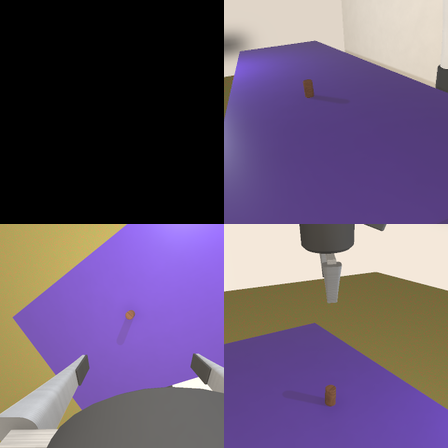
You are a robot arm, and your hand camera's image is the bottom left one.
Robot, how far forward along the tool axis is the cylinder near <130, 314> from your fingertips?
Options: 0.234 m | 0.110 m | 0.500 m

0.234 m

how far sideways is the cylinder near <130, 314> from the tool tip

left 0.003 m

